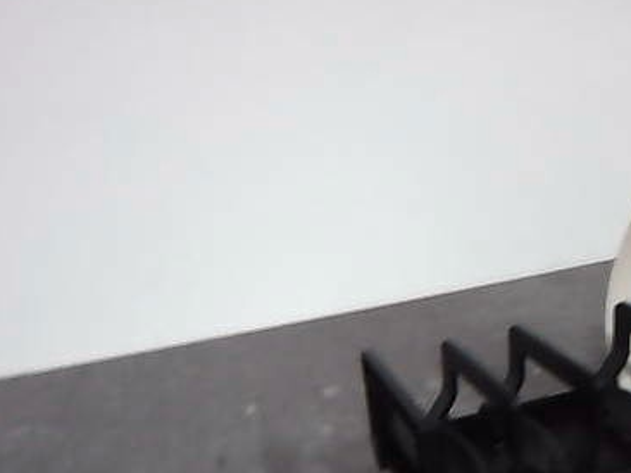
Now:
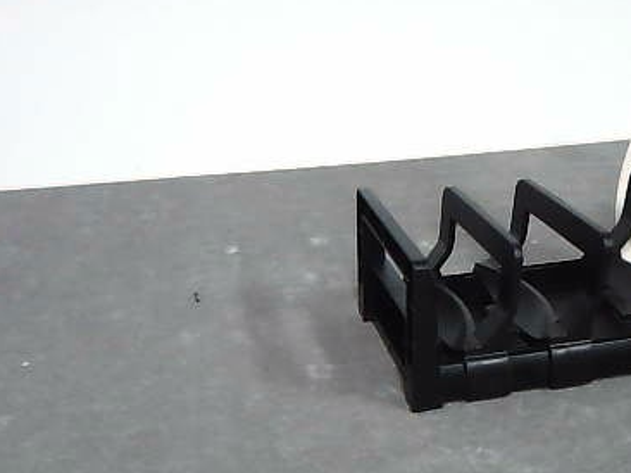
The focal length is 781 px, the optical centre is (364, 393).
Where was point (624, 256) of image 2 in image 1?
[620, 384]
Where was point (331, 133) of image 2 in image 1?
[335, 286]
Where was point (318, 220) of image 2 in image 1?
[329, 370]
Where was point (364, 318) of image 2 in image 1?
[381, 467]
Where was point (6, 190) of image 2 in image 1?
[37, 371]
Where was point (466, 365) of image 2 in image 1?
out of view
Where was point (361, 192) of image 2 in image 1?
[364, 354]
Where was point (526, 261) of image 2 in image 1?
[529, 397]
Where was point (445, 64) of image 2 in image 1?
[434, 213]
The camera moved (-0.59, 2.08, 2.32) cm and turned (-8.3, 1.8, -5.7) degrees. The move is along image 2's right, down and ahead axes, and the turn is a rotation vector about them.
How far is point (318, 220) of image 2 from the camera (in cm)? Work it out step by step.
Same point in image 1: (329, 370)
Lens distortion: small
Corrected for the turn = (329, 370) rotated by (8.3, -1.8, 5.7) degrees = (312, 251)
Shift in y = 251 − 220 = 31 px
Pixels from centre = 251 − 393 = -142 px
Depth = (focal length × move down − pixels from centre × move ahead) ÷ shift = (781 × 2.08 − (-142) × 2.32) ÷ 31 = (1624.48 − (-329.44)) ÷ 31 = 1953.92 ÷ 31 = 63.0 cm
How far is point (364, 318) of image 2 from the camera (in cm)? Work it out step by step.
Same point in image 1: (381, 467)
Lens distortion: small
Corrected for the turn = (381, 467) rotated by (8.3, -1.8, 5.7) degrees = (355, 354)
Shift in y = 354 − 318 = 36 px
Pixels from centre = 354 − 393 = -39 px
Depth = (focal length × move down − pixels from centre × move ahead) ÷ shift = (781 × 2.08 − (-39) × 2.32) ÷ 36 = (1624.48 − (-90.48)) ÷ 36 = 1714.96 ÷ 36 = 47.6 cm
